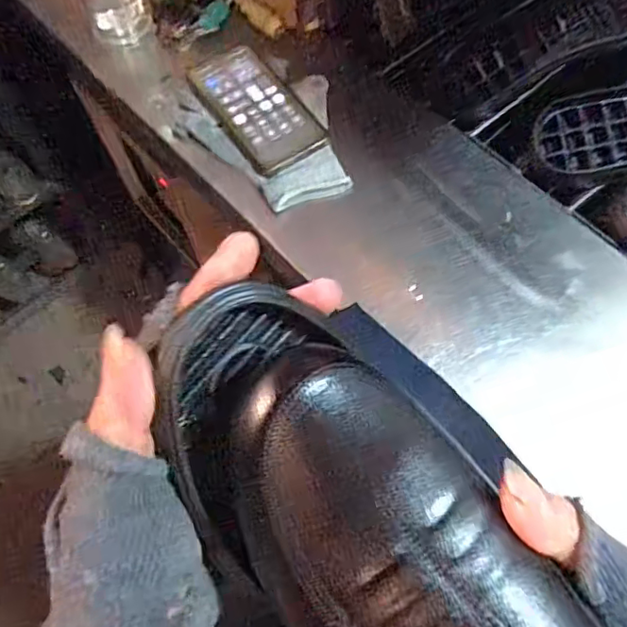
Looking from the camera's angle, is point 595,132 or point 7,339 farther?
point 7,339

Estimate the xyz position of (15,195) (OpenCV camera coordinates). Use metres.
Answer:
(-0.481, -0.190, 0.915)

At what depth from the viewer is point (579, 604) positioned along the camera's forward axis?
210 millimetres

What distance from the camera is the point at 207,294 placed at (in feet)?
0.715

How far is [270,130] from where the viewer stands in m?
0.551

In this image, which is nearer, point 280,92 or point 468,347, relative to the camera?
point 468,347

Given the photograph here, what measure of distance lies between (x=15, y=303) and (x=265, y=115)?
828 millimetres

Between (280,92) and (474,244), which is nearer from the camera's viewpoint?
(474,244)

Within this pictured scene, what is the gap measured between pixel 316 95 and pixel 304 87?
0.016 meters

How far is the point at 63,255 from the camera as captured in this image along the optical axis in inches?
45.29

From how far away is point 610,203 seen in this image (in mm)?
539

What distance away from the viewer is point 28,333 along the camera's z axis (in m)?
1.192

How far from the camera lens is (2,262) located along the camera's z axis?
1.075m

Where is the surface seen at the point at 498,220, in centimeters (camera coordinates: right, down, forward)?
(16.6, -8.3, 51.1)

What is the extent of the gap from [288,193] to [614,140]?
0.322 meters

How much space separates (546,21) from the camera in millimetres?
567

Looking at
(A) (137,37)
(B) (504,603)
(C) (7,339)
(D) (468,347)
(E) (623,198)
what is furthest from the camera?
(C) (7,339)

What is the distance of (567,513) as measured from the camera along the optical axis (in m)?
0.214

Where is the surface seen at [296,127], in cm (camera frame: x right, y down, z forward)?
(-1.6, -17.9, 55.0)

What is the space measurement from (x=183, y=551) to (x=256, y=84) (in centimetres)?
48.0

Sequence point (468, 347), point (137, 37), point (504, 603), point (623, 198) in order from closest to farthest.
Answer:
point (504, 603), point (468, 347), point (623, 198), point (137, 37)

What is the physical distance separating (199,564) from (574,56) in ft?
1.906
